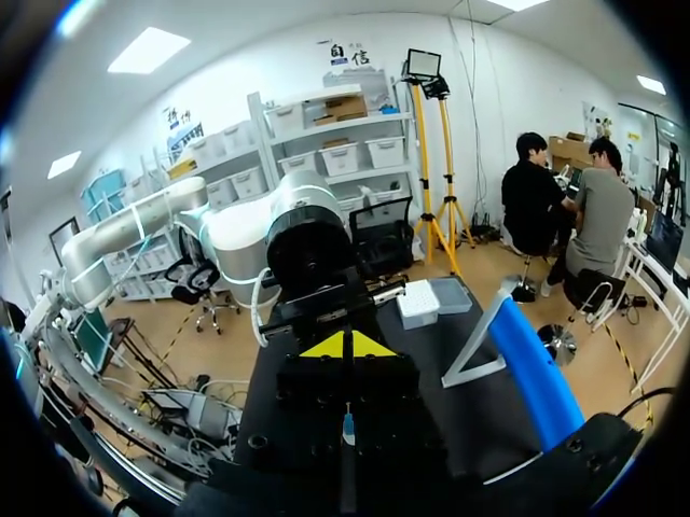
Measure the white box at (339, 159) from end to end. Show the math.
True size ≈ 23.7 cm
Edge pixels: (326, 163), (357, 156)
Size in the image = √((357 − 326)² + (163 − 156)²) = 32 px
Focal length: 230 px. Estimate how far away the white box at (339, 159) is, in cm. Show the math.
Distance from the camera = focal length × true size ÷ size in the image = 230 × 23.7 ÷ 32 = 170.3 cm
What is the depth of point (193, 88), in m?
1.59
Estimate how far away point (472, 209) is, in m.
2.33
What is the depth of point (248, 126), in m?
1.50
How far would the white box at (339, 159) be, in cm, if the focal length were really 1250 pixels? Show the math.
Distance from the camera = focal length × true size ÷ size in the image = 1250 × 23.7 ÷ 32 = 925.8 cm
